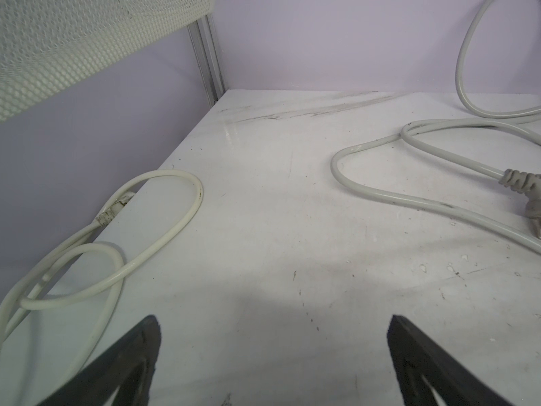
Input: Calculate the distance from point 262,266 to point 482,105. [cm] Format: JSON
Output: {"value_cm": 35.4}
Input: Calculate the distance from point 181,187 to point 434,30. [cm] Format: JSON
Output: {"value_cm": 39.1}
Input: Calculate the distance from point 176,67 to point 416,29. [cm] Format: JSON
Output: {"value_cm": 36.5}
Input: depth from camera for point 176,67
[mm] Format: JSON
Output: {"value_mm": 374}
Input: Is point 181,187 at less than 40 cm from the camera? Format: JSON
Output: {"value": true}
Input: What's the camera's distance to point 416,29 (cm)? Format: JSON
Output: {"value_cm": 31.2}
